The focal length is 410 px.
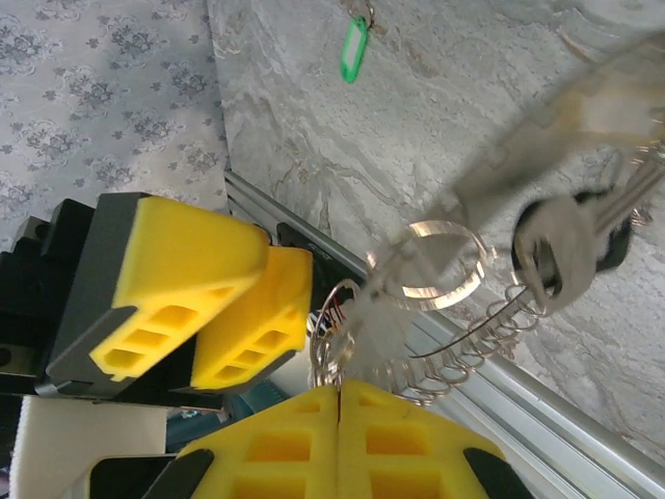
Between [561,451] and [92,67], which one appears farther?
[92,67]

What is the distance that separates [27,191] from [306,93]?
418 mm

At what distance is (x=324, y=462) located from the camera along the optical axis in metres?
0.060

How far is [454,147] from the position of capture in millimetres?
249

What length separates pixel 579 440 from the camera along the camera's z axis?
0.234 metres

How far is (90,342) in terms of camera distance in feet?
0.358

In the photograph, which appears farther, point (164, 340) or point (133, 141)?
point (133, 141)

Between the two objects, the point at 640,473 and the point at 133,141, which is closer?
the point at 640,473

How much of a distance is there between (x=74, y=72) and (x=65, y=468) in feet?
1.775

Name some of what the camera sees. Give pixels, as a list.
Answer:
- keys [561, 255]
- thin wire coil [468, 359]

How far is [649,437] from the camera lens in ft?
0.649

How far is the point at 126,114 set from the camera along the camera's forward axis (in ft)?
1.849

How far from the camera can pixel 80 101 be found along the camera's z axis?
1.736ft

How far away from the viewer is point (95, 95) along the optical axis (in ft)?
1.755

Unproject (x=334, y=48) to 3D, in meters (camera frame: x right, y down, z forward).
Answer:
(0.000, -0.161, 0.323)

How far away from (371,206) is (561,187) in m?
0.164

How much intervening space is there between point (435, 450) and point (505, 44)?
0.680 feet

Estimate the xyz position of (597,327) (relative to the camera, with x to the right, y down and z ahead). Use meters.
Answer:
(0.134, 0.040, 0.204)
